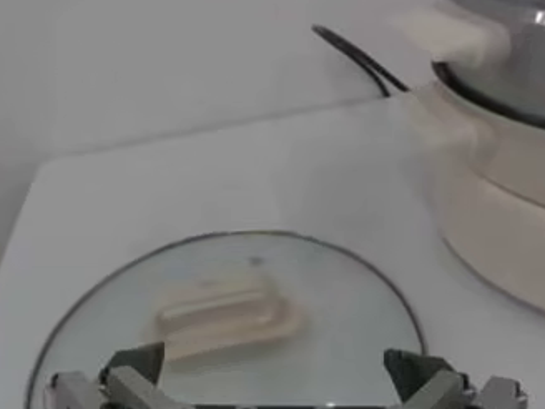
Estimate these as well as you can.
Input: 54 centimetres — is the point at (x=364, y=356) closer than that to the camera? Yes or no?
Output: Yes.
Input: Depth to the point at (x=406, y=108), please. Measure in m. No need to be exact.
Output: Somewhere near 0.39 metres.
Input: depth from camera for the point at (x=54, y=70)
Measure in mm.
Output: It's about 594 millimetres away.
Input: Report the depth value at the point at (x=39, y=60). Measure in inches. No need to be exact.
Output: It's roughly 23 inches from the lens.
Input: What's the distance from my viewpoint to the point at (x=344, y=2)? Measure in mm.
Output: Its depth is about 625 millimetres.
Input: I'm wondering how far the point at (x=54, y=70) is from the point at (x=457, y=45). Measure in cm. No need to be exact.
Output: It's about 44 centimetres.
